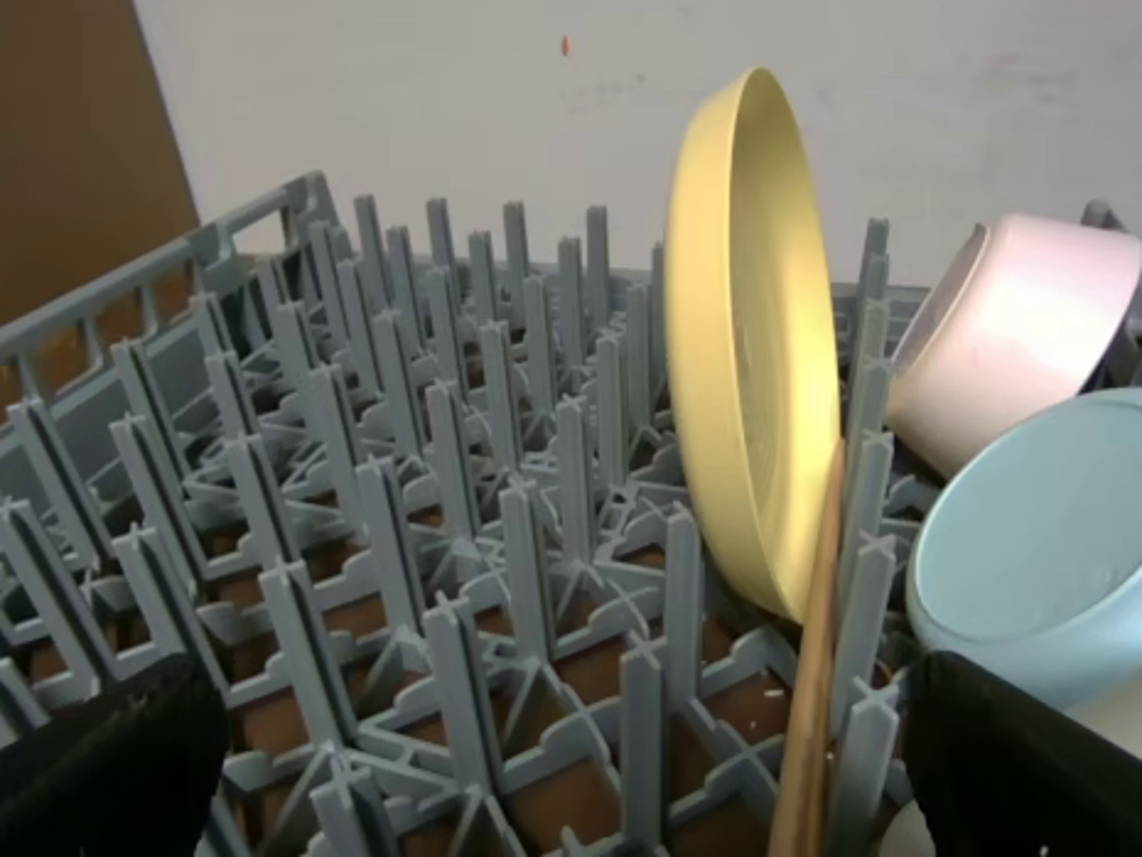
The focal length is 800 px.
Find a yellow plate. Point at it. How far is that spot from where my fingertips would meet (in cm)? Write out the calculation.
Where the fingertips would meet: pixel (545, 696), depth ≈ 9.5 cm
Yellow plate: pixel (730, 443), depth ≈ 20.6 cm
Ahead = object depth - fingertip depth = 20.6 - 9.5 = 11.1 cm
Right of the fingertips ≈ 4.6 cm
Down from the fingertips ≈ -2.6 cm
Straight-line distance = √(ahead² + right² + down²) = √(11.1² + 4.6² + (-2.6)²) = 12.3 cm
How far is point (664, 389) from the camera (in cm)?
46.0
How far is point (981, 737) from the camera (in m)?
0.079
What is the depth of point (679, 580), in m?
0.250
